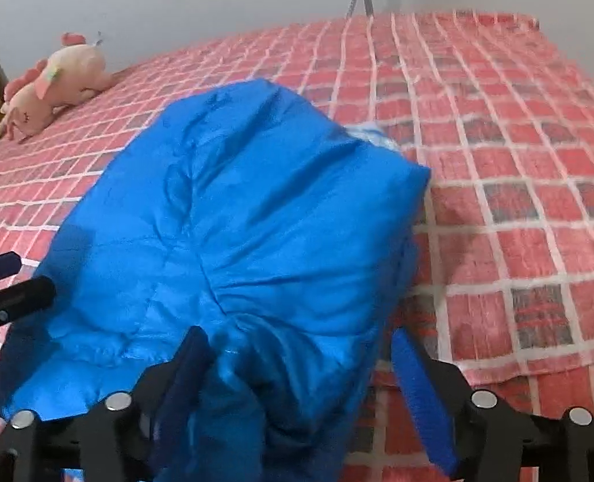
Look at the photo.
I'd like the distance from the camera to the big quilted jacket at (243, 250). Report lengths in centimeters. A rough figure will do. 15 cm
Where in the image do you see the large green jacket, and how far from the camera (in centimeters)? can't see any large green jacket
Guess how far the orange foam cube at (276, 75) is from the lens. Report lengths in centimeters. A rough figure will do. no orange foam cube in this image
